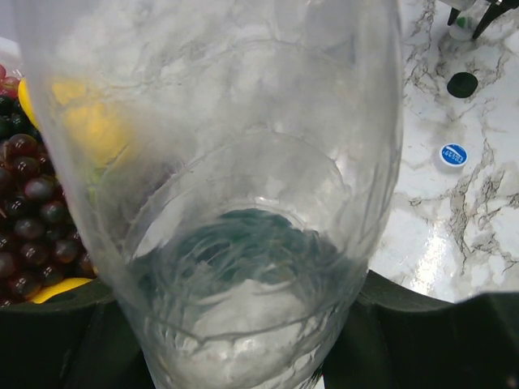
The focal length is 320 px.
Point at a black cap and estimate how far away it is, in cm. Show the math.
Pixel: (462, 85)
Opposite edges: (455, 96), (470, 74)
Apparent size = √((470 - 455)² + (96 - 74)²) = 27 px
True size ≈ 3.1 cm
Depth = focal length × true size / apparent size = 320 × 3.1 / 27 = 36.7 cm
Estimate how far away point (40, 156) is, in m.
0.273
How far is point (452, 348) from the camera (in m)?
0.041
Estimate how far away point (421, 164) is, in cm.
34.3
